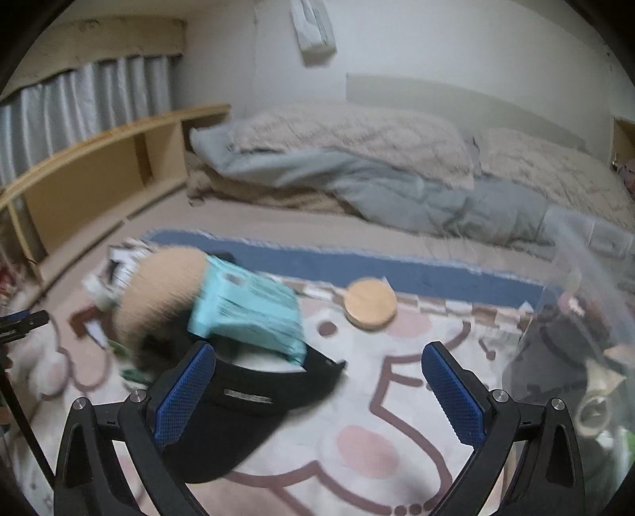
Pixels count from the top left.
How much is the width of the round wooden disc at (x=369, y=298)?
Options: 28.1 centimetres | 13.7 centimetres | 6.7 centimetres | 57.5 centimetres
6.7 centimetres
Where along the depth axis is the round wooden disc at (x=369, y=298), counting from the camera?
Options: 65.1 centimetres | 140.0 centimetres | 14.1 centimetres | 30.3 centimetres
30.3 centimetres
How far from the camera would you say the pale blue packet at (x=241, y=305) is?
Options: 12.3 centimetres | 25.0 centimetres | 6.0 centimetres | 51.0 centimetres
25.0 centimetres
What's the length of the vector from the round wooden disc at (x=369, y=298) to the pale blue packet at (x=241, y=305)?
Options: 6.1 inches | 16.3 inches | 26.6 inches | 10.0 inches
6.1 inches
